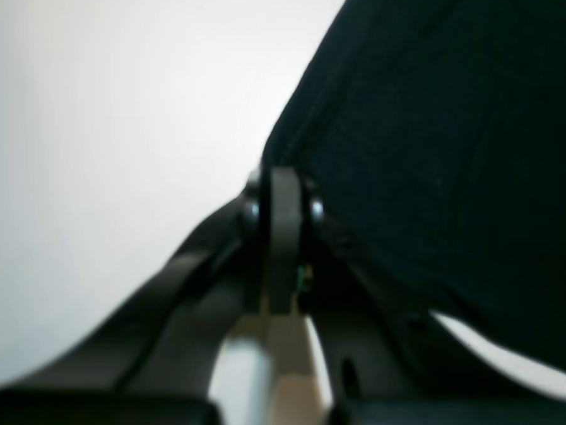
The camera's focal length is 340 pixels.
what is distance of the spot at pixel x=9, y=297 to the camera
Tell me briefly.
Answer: About 130 mm.
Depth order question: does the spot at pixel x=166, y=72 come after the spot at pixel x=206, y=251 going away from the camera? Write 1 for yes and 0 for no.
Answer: 1
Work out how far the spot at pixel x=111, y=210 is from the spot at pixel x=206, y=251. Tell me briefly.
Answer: 74 mm or so.
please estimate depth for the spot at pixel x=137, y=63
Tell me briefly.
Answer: Looks like 150 mm.
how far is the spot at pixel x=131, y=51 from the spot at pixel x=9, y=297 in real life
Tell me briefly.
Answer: 114 mm
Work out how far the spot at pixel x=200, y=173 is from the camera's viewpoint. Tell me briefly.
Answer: About 140 mm.
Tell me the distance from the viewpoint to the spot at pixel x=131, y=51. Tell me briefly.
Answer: About 151 mm.
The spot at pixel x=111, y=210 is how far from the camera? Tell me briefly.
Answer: About 137 mm from the camera.
